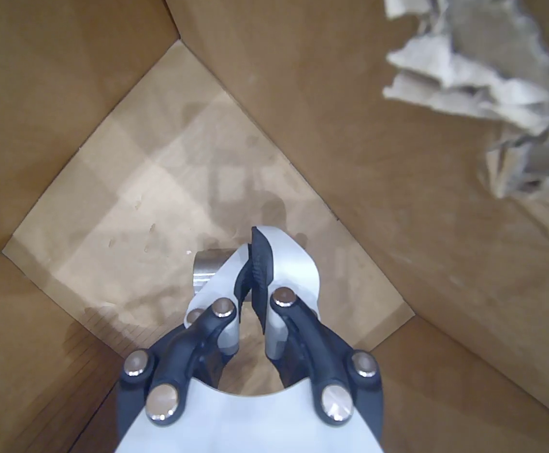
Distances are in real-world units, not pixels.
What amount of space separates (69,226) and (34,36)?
0.442ft

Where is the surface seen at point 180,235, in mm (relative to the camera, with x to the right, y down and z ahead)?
(-74, 9, 179)

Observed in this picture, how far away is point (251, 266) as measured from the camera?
4.60 inches

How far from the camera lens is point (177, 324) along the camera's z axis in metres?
0.189

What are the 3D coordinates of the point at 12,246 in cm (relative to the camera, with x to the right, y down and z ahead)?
(-21.0, 1.6, 16.4)

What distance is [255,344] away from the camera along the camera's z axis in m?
0.199

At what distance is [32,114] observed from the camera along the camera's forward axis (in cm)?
10.5

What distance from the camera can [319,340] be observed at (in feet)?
0.232

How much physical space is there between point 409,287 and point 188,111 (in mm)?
207

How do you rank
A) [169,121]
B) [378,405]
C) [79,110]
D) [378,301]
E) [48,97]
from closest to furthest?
[378,405] → [48,97] → [79,110] → [169,121] → [378,301]

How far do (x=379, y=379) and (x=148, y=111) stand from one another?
0.200m

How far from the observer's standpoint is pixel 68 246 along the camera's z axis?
0.555ft

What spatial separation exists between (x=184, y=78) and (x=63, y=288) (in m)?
0.191

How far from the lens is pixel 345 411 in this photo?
2.09 inches

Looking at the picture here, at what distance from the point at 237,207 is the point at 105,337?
0.159 m

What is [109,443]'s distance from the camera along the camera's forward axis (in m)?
0.142

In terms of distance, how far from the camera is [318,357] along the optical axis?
0.216 feet

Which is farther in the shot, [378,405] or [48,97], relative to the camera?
[48,97]

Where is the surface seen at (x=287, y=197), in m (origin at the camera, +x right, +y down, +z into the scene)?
(0.009, -0.021, 0.185)

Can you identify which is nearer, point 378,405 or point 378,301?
point 378,405

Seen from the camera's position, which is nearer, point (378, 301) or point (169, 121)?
point (169, 121)

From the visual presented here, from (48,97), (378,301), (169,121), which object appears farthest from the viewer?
(378,301)

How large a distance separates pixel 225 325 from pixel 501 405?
168 millimetres
